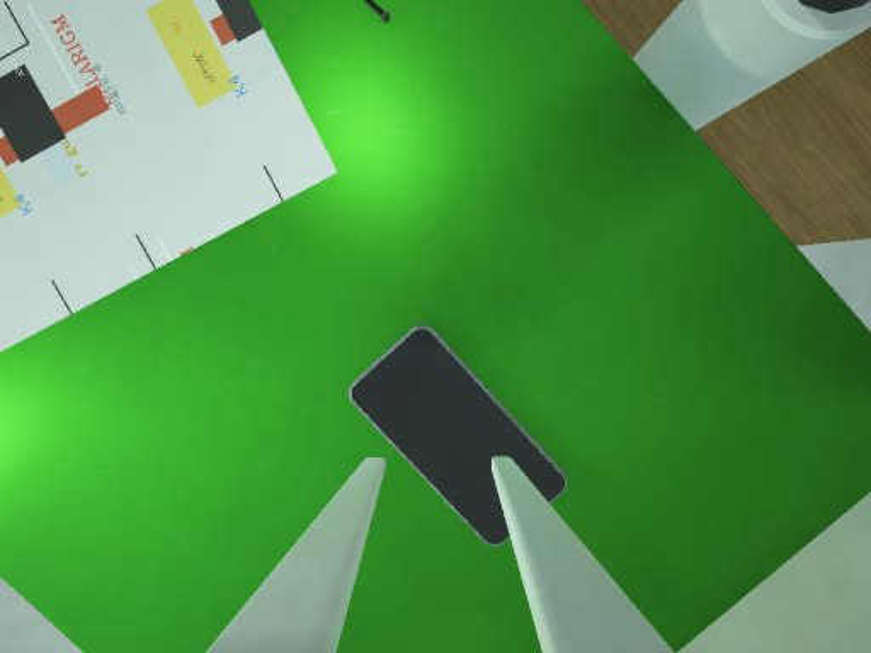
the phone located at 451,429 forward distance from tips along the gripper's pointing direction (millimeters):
148
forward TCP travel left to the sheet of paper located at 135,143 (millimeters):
156
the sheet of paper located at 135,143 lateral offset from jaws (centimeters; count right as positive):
-18.4
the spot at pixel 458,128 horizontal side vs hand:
right
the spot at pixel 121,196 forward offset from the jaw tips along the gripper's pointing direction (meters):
0.157
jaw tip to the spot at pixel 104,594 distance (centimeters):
31.5
